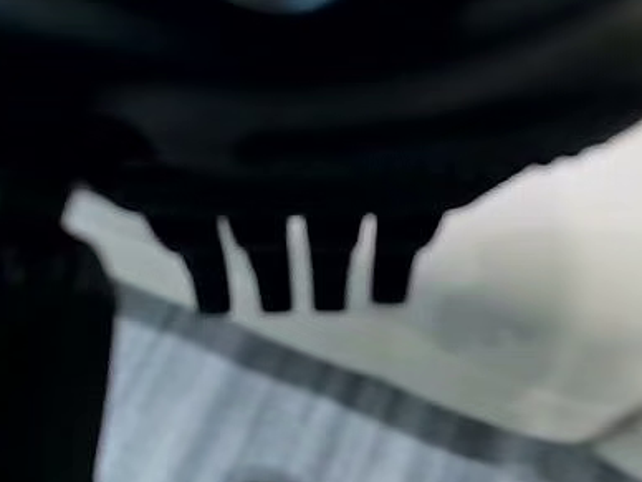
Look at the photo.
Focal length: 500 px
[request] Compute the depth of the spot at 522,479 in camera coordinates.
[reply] 52.7 centimetres
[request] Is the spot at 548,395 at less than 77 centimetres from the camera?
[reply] yep
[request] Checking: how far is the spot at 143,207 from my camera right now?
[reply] 7.9 centimetres
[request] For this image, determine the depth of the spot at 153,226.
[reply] 9.6 centimetres
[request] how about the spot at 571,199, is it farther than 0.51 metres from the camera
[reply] nope
